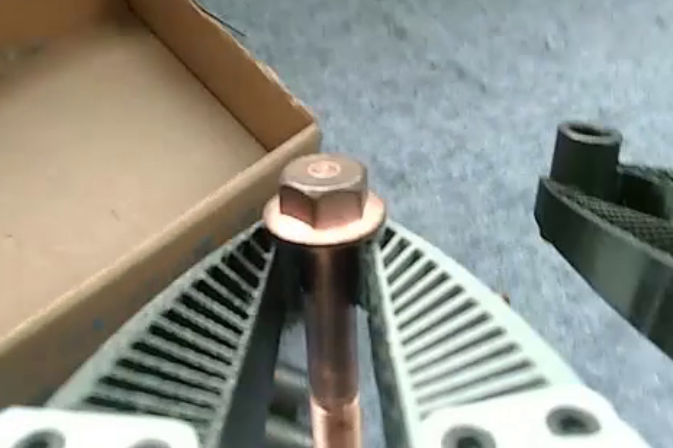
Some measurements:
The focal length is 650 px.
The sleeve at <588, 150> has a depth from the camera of 19 cm.
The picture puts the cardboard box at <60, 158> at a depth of 29 cm.
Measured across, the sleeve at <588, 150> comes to 2 cm.
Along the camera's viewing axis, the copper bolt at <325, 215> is 12 cm out.
